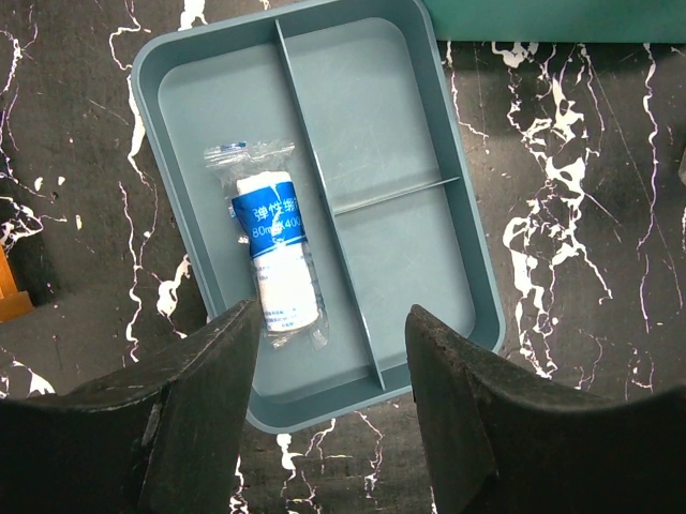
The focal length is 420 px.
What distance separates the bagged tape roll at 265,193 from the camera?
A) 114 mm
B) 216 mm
B
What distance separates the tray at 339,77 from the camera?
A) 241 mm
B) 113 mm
A
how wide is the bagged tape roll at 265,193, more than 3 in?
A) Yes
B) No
B
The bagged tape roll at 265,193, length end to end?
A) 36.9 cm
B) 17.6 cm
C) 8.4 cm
C
